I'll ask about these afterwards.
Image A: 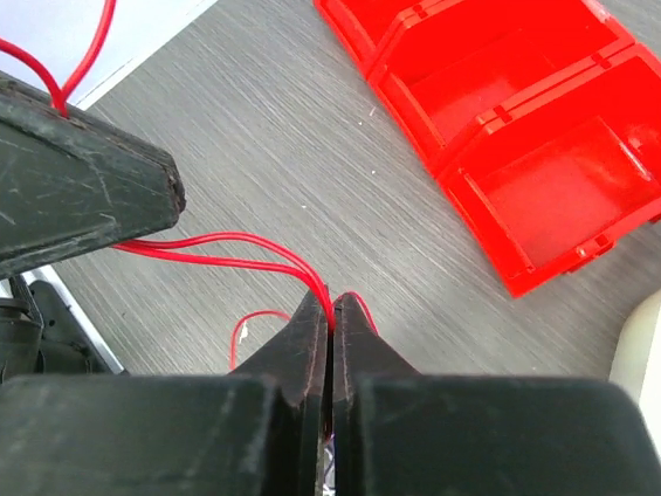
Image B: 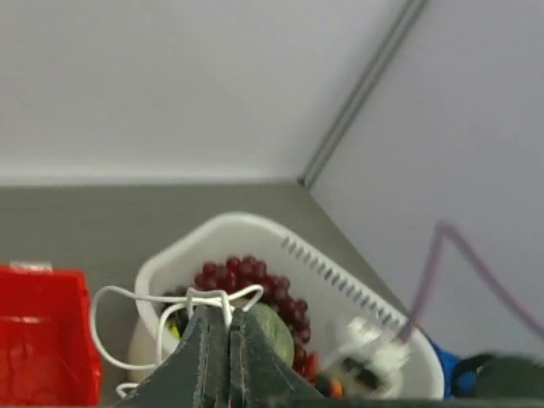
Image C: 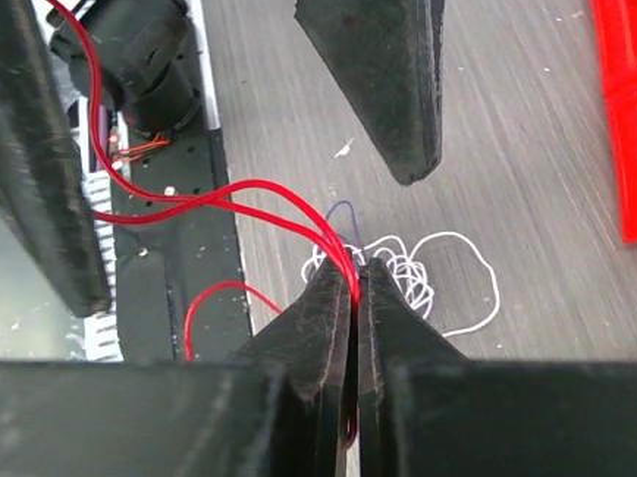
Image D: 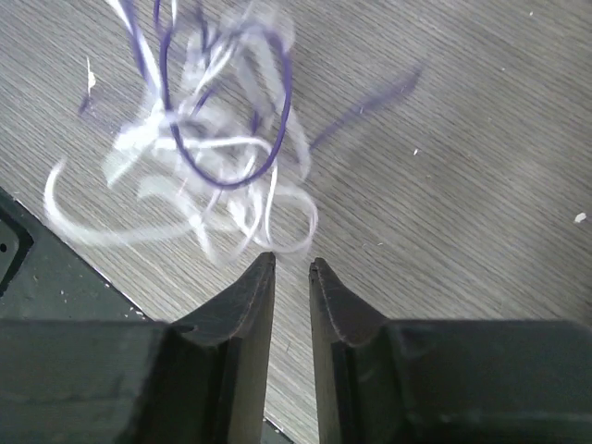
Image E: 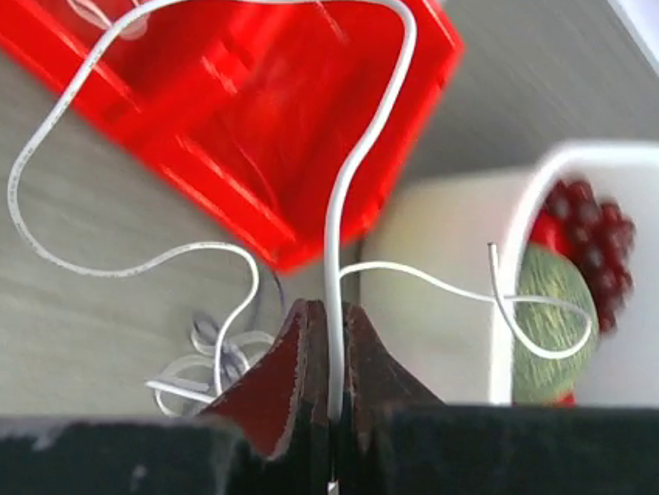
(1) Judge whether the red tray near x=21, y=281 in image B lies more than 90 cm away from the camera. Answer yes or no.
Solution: No.
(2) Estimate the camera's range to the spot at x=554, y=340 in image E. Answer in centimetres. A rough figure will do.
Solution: About 40 cm.
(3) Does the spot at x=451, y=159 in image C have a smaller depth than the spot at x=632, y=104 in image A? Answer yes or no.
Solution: No.
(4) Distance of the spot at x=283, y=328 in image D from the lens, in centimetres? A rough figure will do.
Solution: About 20 cm.
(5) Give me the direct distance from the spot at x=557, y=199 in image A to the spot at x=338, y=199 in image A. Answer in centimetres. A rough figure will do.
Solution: About 19 cm.
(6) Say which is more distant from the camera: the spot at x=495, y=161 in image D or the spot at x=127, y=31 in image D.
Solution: The spot at x=127, y=31 in image D.
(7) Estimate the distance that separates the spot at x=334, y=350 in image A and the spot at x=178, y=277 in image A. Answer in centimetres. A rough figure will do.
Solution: About 36 cm.
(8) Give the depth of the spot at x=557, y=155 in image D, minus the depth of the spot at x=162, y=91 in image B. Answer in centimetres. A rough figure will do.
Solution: -68 cm.
